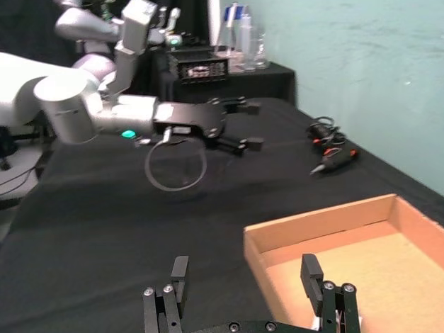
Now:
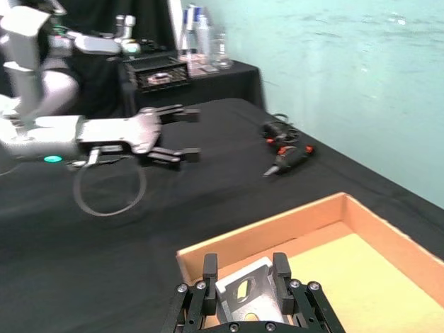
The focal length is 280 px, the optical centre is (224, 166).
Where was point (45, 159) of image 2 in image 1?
[122, 133]
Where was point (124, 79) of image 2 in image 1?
[163, 69]
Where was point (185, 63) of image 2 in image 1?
[227, 59]
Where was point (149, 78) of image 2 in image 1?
[189, 71]
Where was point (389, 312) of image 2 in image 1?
[436, 304]
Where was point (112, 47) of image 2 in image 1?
[156, 37]
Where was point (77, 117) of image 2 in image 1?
[154, 99]
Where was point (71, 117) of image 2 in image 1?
[149, 98]
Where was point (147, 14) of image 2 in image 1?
[186, 8]
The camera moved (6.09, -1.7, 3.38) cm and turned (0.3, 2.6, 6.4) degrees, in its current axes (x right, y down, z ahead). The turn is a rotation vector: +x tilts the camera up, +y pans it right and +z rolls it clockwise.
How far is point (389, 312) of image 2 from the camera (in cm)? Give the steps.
Match in image 1: (436, 304)
Lens distortion: small
Without the rotation = (436, 304) rotated by (-0.3, -2.6, -6.4) degrees = (431, 278)
Disparity in x = 431 − 389 = 42 px
Pixels from centre = 431 − 224 = 207 px
Depth = (focal length × move right − pixels from centre × move ahead) ÷ disparity = (280 × 6.09 − 207 × 3.38) ÷ 42 = (1705.2 − 699.66) ÷ 42 = 1005.54 ÷ 42 = 23.9 cm
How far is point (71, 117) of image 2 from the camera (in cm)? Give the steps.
Match in image 1: (149, 98)
Lens distortion: small
Without the rotation = (149, 98) rotated by (-0.3, -2.6, -6.4) degrees = (128, 108)
Disparity in x = 128 − 71 = 57 px
Pixels from centre = 128 − 224 = -96 px
Depth = (focal length × move right − pixels from centre × move ahead) ÷ disparity = (280 × 6.09 − (-96) × 3.38) ÷ 57 = (1705.2 − (-324.48)) ÷ 57 = 2029.68 ÷ 57 = 35.6 cm
